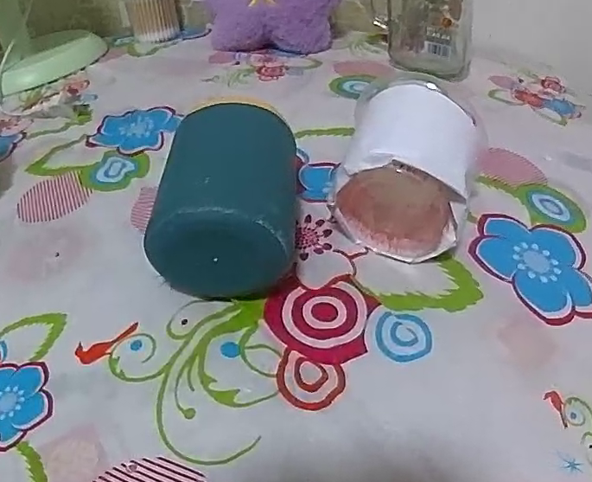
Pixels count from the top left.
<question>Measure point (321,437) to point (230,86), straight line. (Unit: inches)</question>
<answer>13.5</answer>
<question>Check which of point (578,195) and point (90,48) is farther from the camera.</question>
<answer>point (90,48)</answer>
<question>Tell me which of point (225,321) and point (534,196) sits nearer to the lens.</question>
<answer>point (225,321)</answer>
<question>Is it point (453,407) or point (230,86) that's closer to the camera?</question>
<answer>point (453,407)</answer>
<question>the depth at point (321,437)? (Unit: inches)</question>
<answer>7.3</answer>
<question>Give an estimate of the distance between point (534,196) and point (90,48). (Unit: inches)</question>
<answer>18.6</answer>
